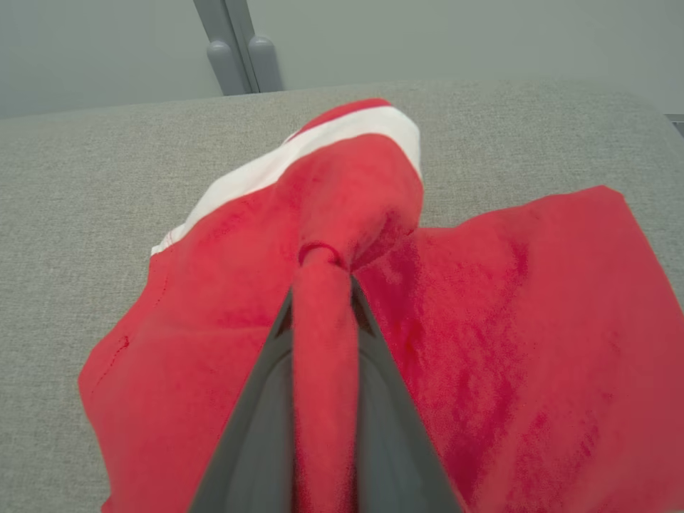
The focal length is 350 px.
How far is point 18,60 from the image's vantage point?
482mm

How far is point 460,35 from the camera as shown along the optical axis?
488 mm

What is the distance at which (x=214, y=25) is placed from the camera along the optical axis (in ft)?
1.538

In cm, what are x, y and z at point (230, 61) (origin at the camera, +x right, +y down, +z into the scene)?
(-17.0, -29.9, 51.8)

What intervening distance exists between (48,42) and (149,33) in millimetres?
158

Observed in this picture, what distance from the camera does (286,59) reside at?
519 millimetres

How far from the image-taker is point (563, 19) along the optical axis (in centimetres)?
46.7

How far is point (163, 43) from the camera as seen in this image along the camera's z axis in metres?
0.485

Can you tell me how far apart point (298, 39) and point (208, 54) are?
13.8 centimetres

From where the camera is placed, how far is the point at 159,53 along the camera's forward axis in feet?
1.635

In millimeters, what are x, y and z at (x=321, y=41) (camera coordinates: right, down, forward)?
(-29, -309, 498)

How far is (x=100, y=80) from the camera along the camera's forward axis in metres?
0.530

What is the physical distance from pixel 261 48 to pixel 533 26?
37.1 centimetres

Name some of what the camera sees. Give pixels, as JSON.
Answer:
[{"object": "garment", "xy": [497, 343]}]
